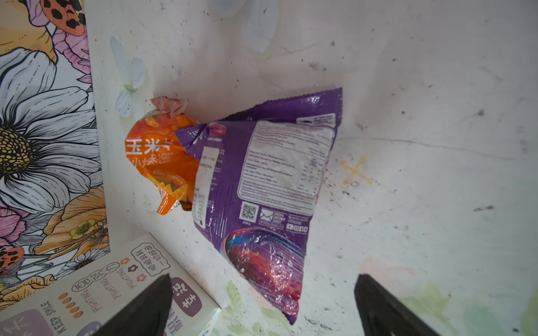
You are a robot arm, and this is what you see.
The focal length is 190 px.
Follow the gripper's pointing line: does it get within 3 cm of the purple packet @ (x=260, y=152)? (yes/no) no
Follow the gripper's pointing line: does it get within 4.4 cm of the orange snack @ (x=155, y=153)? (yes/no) no
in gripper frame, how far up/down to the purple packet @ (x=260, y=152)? 4.4 cm up
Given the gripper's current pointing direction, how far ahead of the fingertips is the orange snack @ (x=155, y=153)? 11.5 cm
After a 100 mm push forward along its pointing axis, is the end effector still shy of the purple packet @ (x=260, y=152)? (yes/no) no
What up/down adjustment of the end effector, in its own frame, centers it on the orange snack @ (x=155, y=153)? 2.5 cm up
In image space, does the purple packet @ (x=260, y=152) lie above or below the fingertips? above
